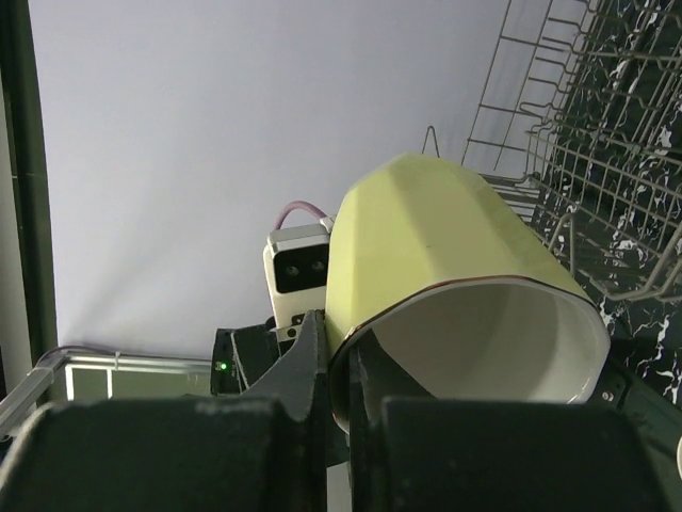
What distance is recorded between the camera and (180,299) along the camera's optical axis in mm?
877

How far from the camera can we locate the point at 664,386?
0.509 meters

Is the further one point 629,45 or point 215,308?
point 215,308

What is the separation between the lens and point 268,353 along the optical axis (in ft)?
0.854

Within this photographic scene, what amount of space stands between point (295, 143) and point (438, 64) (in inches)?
11.78

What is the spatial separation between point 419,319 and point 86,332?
93.7 centimetres

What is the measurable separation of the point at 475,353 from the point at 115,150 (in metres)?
0.793

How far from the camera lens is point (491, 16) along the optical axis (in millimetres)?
738

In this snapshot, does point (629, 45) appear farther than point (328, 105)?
No

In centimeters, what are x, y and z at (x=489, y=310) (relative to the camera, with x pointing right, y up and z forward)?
(5.6, -2.0, 16.2)

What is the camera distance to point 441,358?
6.48 inches

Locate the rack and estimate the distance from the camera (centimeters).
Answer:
(582, 203), 68.3 centimeters

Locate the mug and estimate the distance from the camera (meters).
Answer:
(448, 256), 0.112 meters

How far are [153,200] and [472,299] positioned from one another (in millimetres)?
768

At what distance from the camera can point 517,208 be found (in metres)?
0.860

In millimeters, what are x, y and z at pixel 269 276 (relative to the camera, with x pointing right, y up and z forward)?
(-52, -11, 285)

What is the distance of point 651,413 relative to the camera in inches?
20.47

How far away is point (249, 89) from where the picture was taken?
2.431 ft

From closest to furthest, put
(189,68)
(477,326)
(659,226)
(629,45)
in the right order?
(477,326) → (659,226) → (629,45) → (189,68)
